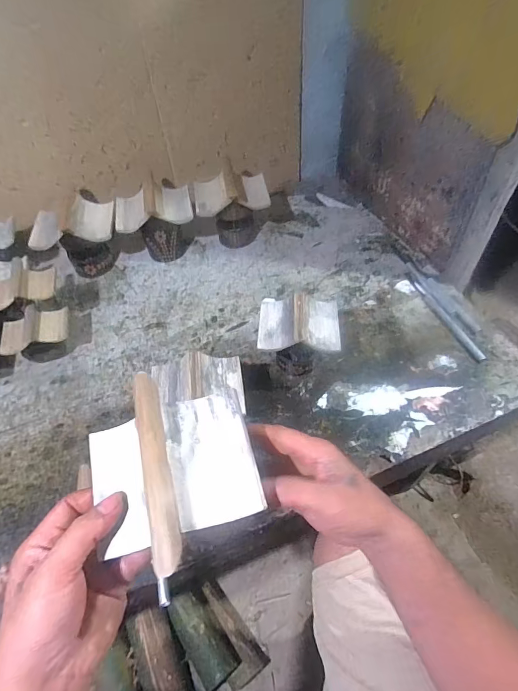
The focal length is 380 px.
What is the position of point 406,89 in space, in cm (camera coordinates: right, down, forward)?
(26.8, -46.1, 70.1)

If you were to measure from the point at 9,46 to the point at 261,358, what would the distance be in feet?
2.147

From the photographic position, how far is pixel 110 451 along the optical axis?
1.043ft

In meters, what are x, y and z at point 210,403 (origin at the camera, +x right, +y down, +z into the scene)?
(-0.040, 0.048, 0.315)

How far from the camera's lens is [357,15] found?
2.452 ft

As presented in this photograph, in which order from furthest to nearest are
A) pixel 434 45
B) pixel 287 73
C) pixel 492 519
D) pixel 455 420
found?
pixel 492 519
pixel 287 73
pixel 434 45
pixel 455 420

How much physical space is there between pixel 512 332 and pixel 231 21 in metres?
0.885

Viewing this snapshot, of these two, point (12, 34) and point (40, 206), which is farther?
point (40, 206)

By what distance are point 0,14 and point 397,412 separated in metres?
0.873

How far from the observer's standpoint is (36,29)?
646 mm

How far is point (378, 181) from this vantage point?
855mm

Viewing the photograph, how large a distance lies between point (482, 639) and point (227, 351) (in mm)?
503

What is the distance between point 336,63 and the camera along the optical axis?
0.849 m

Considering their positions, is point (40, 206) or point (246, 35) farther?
point (40, 206)

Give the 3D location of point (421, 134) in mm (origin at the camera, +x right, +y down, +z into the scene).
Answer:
(297, -383, 701)

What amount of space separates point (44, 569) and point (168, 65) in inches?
32.92

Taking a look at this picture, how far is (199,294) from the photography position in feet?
2.521

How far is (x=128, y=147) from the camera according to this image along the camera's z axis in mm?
811

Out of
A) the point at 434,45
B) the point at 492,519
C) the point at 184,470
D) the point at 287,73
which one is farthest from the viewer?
the point at 492,519

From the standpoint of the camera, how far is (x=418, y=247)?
2.621ft

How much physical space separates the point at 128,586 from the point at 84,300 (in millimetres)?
612

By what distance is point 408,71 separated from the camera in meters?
0.684

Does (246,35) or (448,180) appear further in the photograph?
(246,35)
